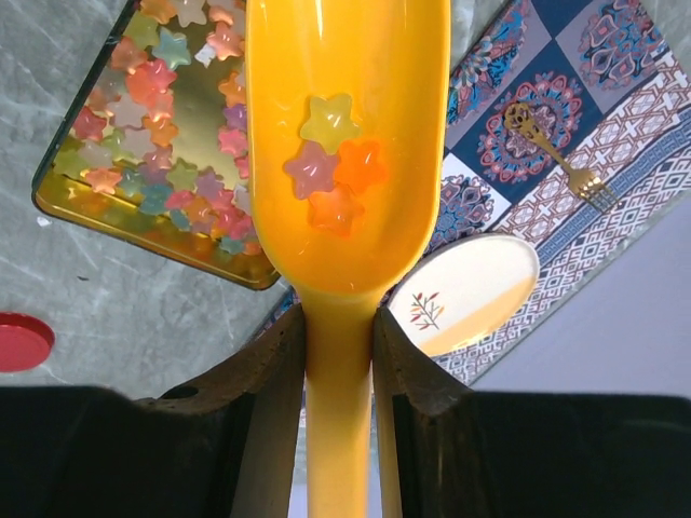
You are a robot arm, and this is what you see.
As far as I can tell, the candies at pixel [140, 97] are 262 mm from the camera.
As far as I can tell, the orange scoop at pixel [346, 65] is 127 mm from the camera.
As far as I can tell, pixel [172, 479] is 48 mm from the camera.
As far as I can tell, pixel [536, 227] is 489 mm from the camera.
